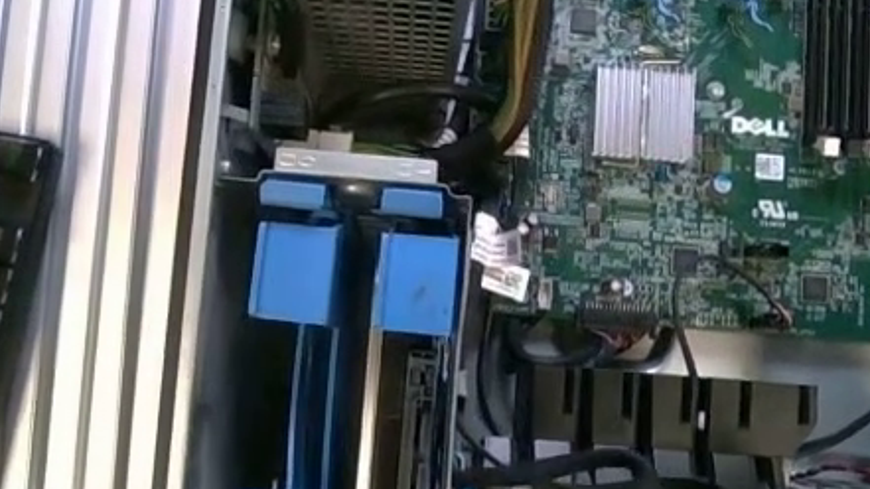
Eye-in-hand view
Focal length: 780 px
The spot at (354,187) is 5.9 inches above the table.
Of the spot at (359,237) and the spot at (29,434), the spot at (29,434) is lower.
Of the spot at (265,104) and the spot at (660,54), the spot at (660,54) is lower.
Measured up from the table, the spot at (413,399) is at 5.9 inches.
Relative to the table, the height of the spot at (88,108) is 0.0 inches.
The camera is 14.2 inches above the table.
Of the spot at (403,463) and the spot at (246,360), the spot at (403,463) is higher.
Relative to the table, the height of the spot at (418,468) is 5.9 inches.
